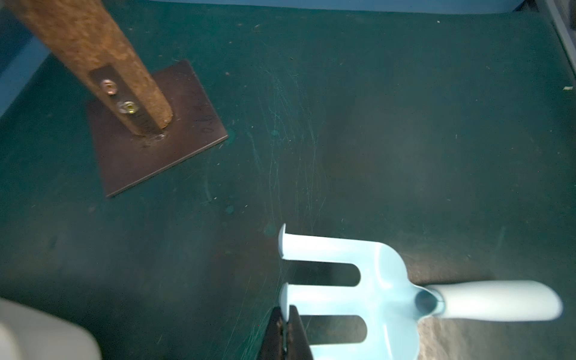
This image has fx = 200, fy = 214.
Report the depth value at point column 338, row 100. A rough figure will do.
About 10 inches.
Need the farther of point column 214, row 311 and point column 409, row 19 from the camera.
Point column 409, row 19.
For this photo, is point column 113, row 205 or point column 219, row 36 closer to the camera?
Point column 113, row 205.
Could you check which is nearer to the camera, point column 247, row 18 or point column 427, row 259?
Point column 427, row 259.
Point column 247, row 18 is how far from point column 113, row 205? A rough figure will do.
About 12 inches.
